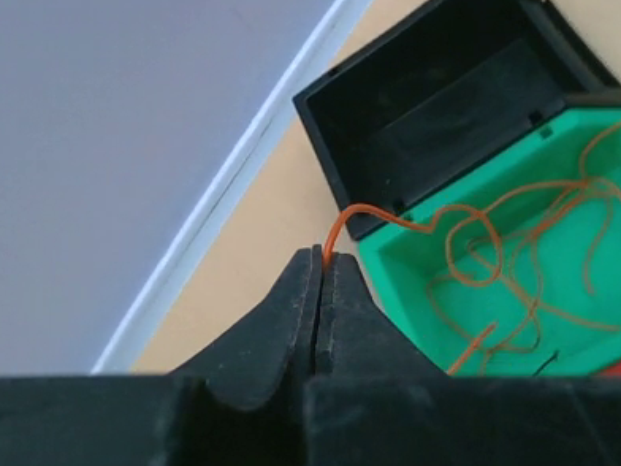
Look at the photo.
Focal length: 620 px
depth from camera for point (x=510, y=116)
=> It's 408 mm away.
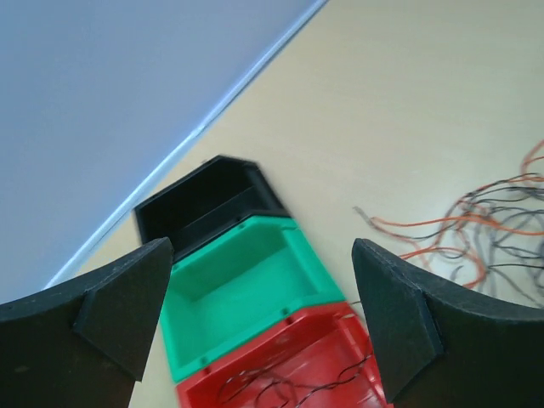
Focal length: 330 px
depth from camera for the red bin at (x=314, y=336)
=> It's 345 mm away.
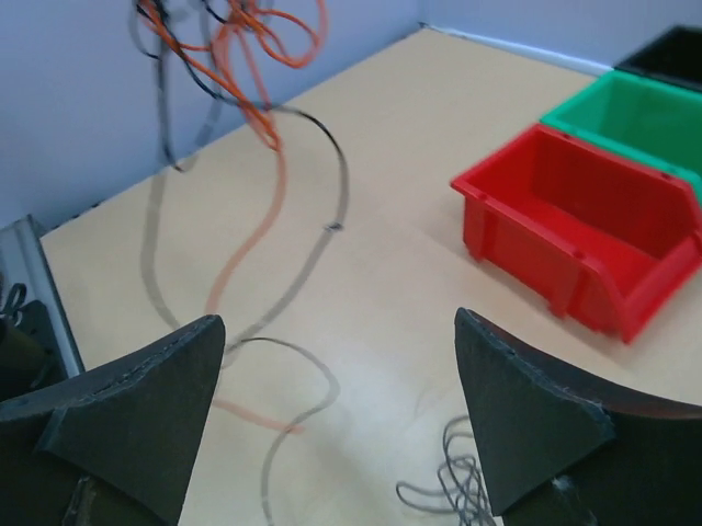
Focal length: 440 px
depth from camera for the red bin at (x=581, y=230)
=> It's 414 mm away.
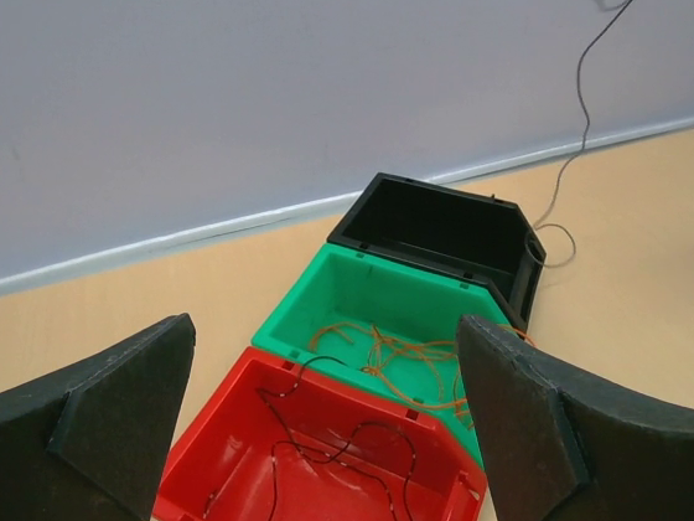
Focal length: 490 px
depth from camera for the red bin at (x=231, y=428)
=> It's 320 mm away.
